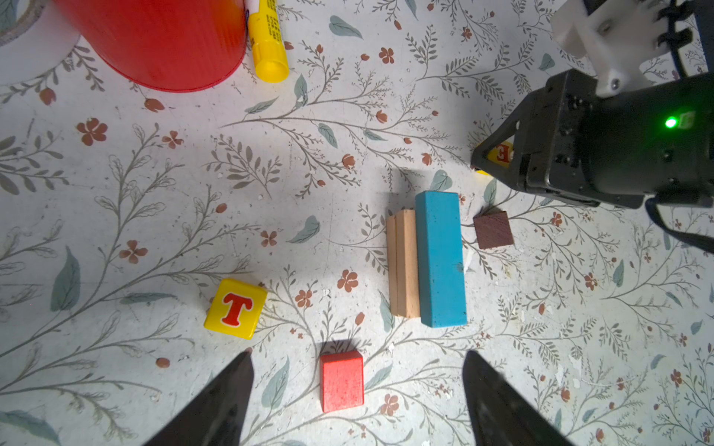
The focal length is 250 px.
**If the camera fired its flash, would the yellow cube seen at 239,301 catch less of that light than the brown block seen at 492,225?**
No.

**To move the brown block seen at 492,225 toward the frame edge it is already nearest, should the wrist yaw right or left?**
Left.

**In which direction, rightward or leftward from the camera, would a sideways sweep of the yellow cube seen at 239,301 bring it into contact with the brown block seen at 492,225?**
Rightward.

**Which way must the camera pan, left or right, for the yellow cube seen at 239,301 to leave the frame without ever passing the middle?**
Right.

